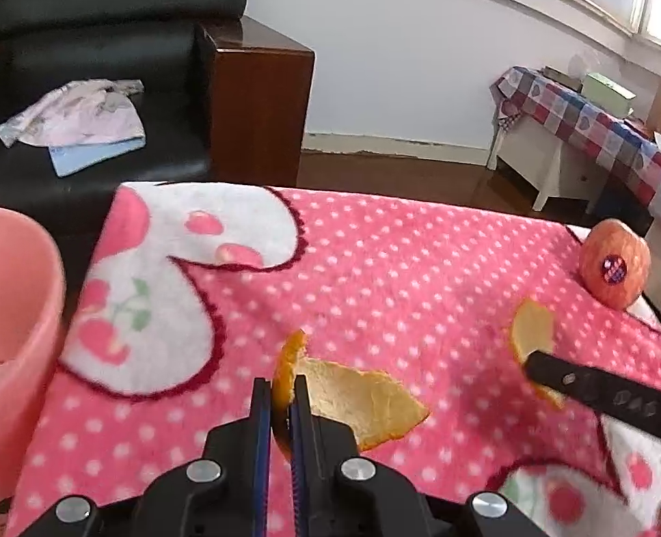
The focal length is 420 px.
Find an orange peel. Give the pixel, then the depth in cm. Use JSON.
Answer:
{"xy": [353, 402], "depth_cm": 15.4}

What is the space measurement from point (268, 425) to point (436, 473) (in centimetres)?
14.2

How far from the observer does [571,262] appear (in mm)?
391

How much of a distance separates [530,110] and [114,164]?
164.0 centimetres

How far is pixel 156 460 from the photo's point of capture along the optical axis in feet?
0.57

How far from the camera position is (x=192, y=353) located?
9.02 inches

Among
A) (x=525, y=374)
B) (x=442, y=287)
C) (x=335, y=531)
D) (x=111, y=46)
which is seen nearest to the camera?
(x=335, y=531)

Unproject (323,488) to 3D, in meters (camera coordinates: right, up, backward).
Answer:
(0.000, -0.044, -0.076)

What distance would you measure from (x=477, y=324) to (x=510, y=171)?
1839mm

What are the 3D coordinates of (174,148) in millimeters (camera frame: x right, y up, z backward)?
(-293, 233, -745)

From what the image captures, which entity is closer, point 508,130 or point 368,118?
point 368,118

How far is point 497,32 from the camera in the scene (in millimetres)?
1517

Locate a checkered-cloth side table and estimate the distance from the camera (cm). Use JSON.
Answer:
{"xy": [626, 142], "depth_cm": 117.2}

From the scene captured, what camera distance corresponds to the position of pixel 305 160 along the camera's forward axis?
5.238ft

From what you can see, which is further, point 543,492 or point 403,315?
point 403,315

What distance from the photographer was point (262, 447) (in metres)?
0.09

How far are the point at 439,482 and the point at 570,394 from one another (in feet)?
0.27

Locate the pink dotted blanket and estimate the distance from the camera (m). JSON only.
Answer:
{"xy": [387, 292], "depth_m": 0.303}

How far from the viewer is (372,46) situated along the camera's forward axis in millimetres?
1444

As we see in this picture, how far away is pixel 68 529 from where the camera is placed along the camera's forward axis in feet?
0.17
